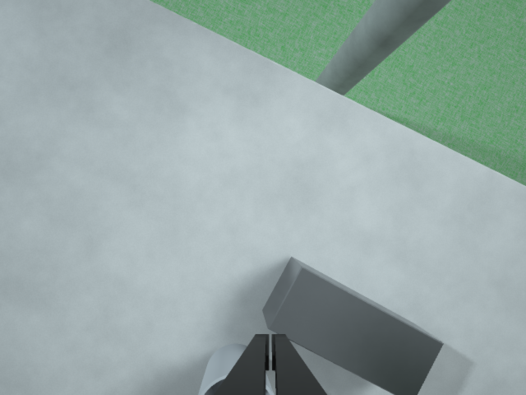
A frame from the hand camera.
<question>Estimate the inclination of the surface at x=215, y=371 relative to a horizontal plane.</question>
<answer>approx. 86 deg</answer>
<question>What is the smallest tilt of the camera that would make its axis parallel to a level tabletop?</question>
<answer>approx. 85 deg</answer>
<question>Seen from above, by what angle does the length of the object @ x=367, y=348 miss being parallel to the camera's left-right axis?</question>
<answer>approx. 29 deg</answer>
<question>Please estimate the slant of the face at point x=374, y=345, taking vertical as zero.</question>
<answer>approx. 90 deg</answer>
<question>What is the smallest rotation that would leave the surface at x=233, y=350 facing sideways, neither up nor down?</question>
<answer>approx. 5 deg</answer>
